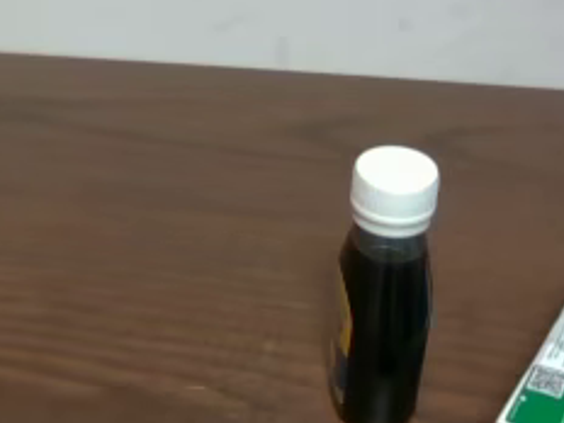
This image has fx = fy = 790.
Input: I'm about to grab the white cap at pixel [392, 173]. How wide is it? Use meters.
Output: around 0.028 m
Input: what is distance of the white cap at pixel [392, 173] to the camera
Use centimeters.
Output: around 26.6 cm
